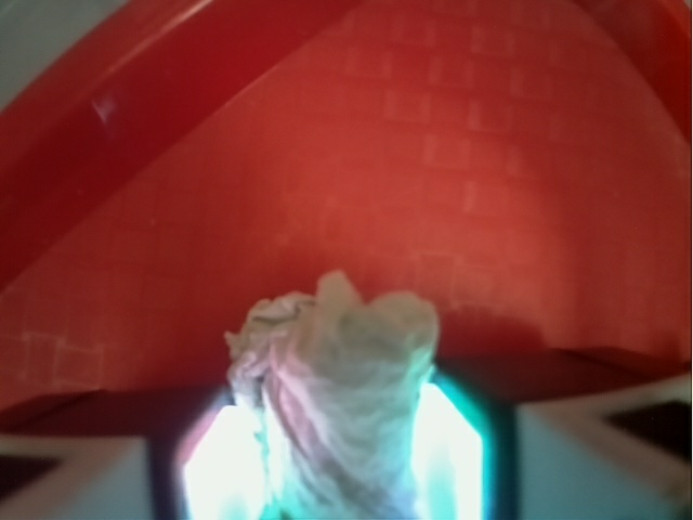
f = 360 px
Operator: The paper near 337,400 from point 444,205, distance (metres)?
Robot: 0.039 m
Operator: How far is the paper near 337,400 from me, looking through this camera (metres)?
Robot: 0.056 m
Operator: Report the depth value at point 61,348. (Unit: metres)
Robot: 0.065 m
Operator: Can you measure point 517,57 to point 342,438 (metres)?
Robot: 0.076 m
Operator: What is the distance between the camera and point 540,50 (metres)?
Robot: 0.066 m
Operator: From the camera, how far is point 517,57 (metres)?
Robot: 0.066 m
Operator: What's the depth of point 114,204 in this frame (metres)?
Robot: 0.066 m
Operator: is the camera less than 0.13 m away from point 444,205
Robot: yes
